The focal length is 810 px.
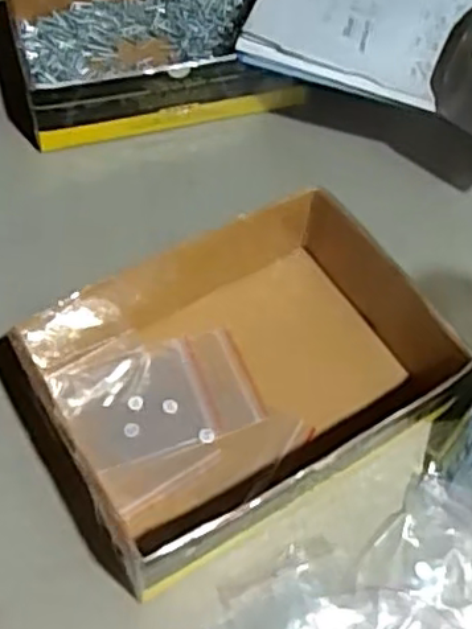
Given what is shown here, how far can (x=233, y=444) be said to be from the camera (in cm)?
55.5

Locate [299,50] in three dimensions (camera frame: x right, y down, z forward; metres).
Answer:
(0.051, -0.213, 0.640)

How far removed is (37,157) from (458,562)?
1.468 feet

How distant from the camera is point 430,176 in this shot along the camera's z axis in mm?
707

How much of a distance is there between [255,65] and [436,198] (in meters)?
0.194

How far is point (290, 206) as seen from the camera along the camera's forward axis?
0.578 m

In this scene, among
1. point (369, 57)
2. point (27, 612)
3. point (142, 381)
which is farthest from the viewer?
point (369, 57)

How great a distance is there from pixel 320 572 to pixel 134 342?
201 millimetres

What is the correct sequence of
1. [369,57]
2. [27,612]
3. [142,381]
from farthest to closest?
[369,57] → [142,381] → [27,612]

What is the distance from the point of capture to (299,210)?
58.1 centimetres

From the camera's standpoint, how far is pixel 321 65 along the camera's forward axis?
643 mm

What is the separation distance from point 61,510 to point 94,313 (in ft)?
0.446

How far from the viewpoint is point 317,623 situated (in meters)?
0.492

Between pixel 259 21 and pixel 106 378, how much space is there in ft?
1.038

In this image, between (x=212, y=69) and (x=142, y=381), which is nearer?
(x=142, y=381)

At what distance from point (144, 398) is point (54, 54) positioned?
0.343 meters

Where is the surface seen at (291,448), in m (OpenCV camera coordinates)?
(0.036, 0.088, 0.553)

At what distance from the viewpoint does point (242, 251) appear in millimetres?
593

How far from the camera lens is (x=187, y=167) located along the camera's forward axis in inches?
27.18

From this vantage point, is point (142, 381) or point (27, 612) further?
point (142, 381)

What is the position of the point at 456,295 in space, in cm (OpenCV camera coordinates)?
(17.0, -1.6, 63.6)

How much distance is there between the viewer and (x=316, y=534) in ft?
1.720

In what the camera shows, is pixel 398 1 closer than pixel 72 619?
No
